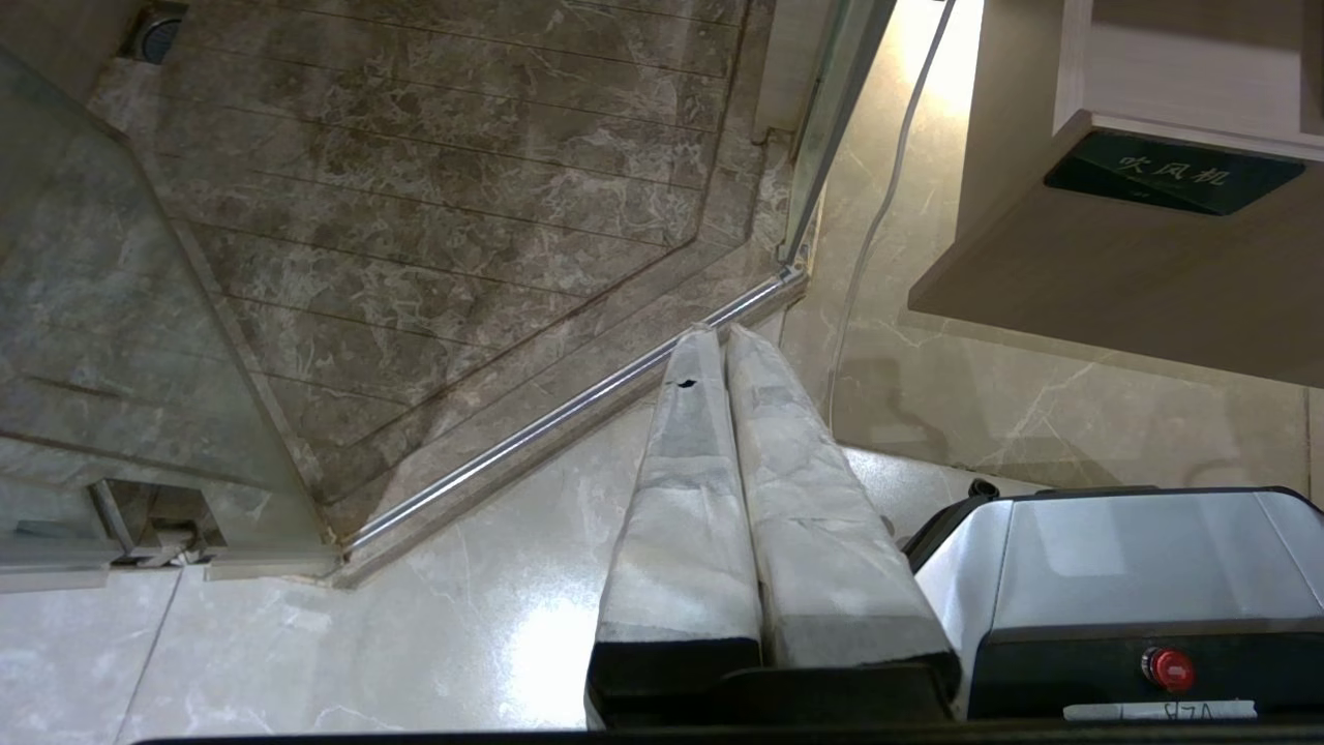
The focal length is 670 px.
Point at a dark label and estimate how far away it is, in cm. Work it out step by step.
Location: (1174, 171)
Endpoints: (1063, 157), (1273, 190)
Apparent size = √((1273 − 1063)² + (190 − 157)²) = 213 px
Real size ≈ 9.5 cm
Depth = focal length × real size ÷ apparent size = 670 × 9.5 ÷ 213 = 29.9 cm
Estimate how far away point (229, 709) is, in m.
0.615
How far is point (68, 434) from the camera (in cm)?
40.3
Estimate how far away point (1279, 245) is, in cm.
34.7
